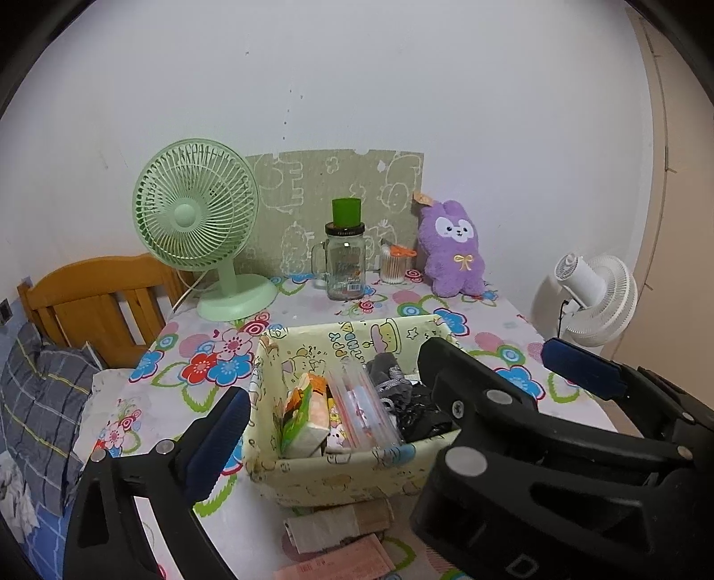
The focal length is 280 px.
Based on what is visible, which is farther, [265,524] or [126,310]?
[126,310]

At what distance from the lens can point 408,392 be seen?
26.4 centimetres

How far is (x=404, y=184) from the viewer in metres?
0.557

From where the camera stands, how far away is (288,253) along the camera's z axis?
0.606 m

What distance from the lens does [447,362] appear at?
0.089m

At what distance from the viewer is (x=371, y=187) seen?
554mm

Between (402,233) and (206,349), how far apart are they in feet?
1.573

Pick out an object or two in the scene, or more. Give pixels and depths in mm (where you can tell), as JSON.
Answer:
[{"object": "green desk fan", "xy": [197, 209], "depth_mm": 317}, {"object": "pale yellow cartoon-print fabric basket", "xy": [339, 473], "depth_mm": 152}, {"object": "clear plastic pouch", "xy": [362, 410]}, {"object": "cotton-swab tub", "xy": [395, 265], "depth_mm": 565}, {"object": "wooden headboard", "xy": [98, 299]}, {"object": "orange-green tissue pack", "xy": [304, 415], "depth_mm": 216}]

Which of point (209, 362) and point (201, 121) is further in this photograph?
point (201, 121)

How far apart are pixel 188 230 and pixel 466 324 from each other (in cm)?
46.9

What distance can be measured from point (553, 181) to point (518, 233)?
20.5 centimetres

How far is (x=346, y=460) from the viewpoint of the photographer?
153mm

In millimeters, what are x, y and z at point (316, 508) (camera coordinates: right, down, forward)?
(-39, 178, 200)

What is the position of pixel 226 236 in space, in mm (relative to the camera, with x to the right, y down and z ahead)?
(-196, -111, 361)

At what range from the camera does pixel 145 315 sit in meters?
0.584

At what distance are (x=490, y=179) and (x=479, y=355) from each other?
453 mm

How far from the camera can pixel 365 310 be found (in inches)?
19.43
